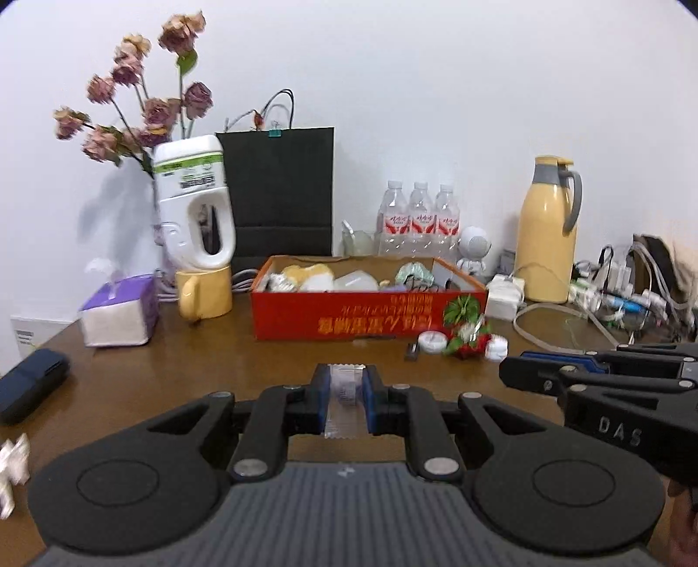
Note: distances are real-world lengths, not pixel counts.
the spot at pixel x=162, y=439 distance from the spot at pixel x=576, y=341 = 551 mm
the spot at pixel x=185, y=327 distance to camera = 453 mm
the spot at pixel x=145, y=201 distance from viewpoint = 683 mm
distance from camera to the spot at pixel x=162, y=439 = 62 mm
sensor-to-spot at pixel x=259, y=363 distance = 371 mm
